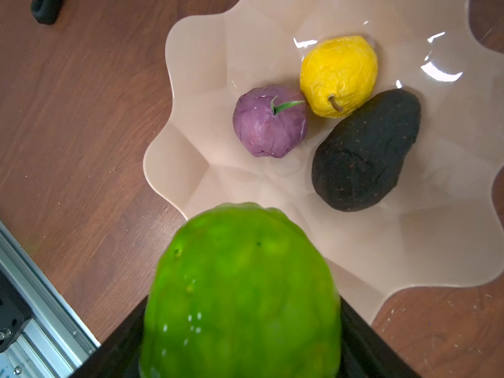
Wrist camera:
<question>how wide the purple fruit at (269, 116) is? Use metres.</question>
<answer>0.057 metres</answer>
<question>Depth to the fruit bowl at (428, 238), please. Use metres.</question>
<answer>0.147 metres</answer>
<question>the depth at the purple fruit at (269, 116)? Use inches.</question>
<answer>6.4 inches</answer>
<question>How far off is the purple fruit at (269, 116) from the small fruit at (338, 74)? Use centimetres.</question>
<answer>5.5 centimetres</answer>
